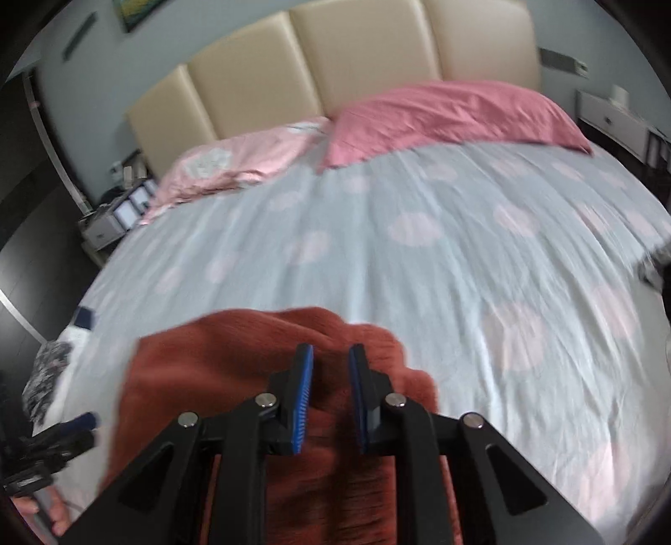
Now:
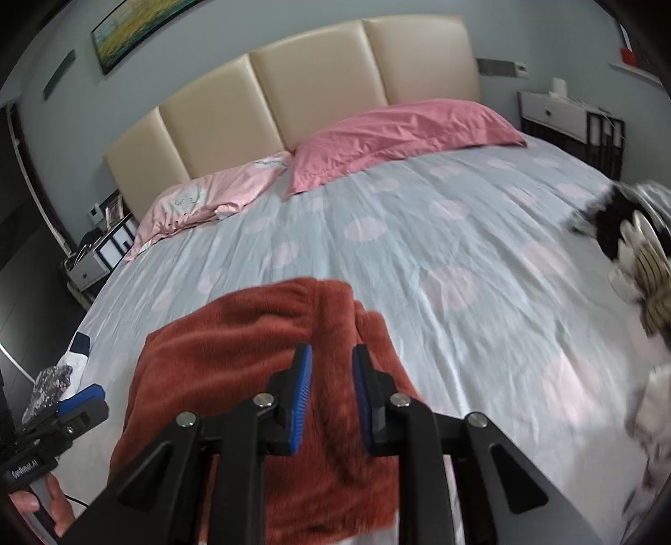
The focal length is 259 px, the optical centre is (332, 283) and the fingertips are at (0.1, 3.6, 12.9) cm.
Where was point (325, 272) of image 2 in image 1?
[362, 284]
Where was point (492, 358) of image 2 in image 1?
[543, 441]
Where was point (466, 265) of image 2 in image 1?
[536, 306]
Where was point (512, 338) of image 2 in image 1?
[568, 417]
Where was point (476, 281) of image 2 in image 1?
[545, 332]
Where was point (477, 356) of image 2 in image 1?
[528, 436]
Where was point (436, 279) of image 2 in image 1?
[499, 320]
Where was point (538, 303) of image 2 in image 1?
[601, 372]
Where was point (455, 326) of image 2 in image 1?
[512, 392]
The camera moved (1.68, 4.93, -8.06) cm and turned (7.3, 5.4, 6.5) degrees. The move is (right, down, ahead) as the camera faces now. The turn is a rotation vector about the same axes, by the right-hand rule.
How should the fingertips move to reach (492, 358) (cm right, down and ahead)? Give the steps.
Match in image 1: (543, 441)
Lens distortion: too large to triangulate
Depth ≈ 20.3 cm
Right of the camera ≈ 15.2 cm
Down from the camera ≈ 7.0 cm
Offset = (right, down, depth) − fingertips = (15.2, 7.0, 20.3) − (0.1, 3.6, 12.9) = (15.1, 3.4, 7.4) cm
Would the fingertips close on that exact spot? no
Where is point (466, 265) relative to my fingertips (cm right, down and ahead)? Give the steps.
Match in image 1: (536, 306)
Lens distortion: significant, but it mostly cancels in the depth
Corrected for the turn = (536, 306) rotated by (-7.3, -5.4, -6.5) degrees = (504, 316)
Parallax in y = 316 − 265 = 51 px
Pixels from centre = 316 − 283 = 33 px
Depth = (focal length × move down − pixels from centre × move ahead) / parallax = (259 × 4.93 − 33 × (-8.06)) / 51 = (1276.87 − (-265.98)) / 51 = 1542.85 / 51 = 30.3 cm
Right of the camera ≈ 17.4 cm
Down from the camera ≈ -2.4 cm
Offset = (right, down, depth) − fingertips = (17.4, -2.4, 30.3) − (0.1, 3.6, 12.9) = (17.3, -6.0, 17.4) cm
Would the fingertips close on that exact spot? no
